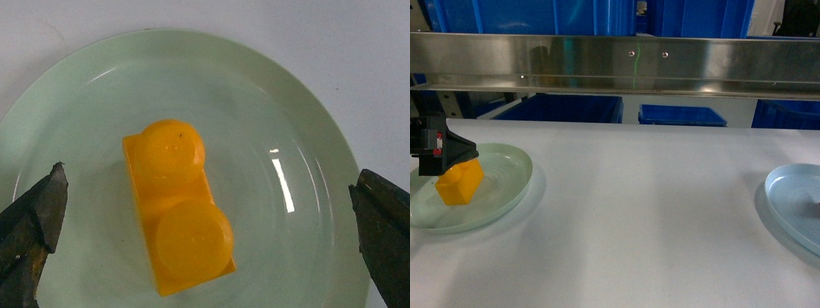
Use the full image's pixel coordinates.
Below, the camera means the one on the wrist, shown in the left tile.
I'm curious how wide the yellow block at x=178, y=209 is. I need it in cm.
Looks like 2.8 centimetres.

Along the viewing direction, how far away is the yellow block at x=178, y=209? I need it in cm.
About 12.2 centimetres.

